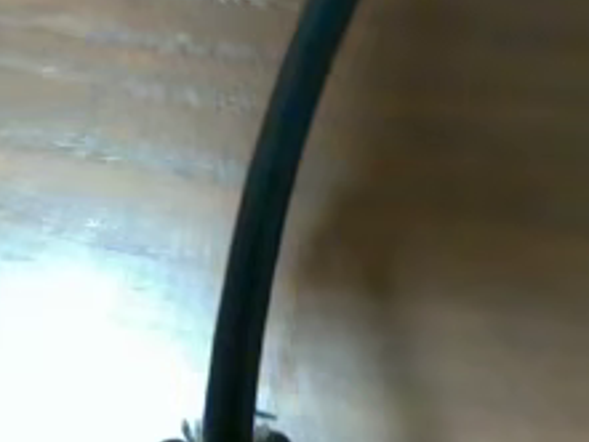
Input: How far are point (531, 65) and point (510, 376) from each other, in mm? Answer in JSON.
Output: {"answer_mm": 43}
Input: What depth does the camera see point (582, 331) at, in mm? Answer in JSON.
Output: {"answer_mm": 122}
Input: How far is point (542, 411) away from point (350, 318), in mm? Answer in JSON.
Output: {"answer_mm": 30}
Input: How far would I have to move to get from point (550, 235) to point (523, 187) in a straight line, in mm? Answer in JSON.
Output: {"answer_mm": 8}
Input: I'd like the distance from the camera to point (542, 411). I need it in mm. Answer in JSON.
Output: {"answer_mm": 125}
